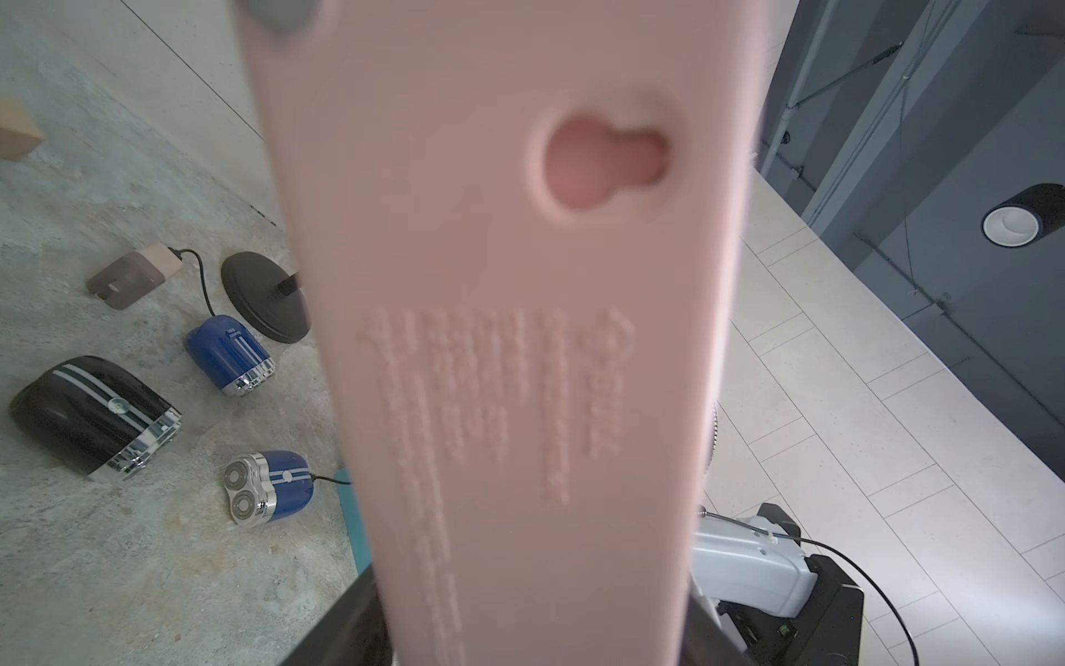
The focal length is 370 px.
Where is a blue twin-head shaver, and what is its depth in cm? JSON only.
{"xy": [270, 486], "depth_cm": 30.5}
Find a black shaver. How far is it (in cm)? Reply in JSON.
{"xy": [92, 415], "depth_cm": 22.1}
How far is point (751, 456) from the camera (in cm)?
74.6
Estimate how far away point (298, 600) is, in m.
0.30
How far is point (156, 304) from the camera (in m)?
0.30
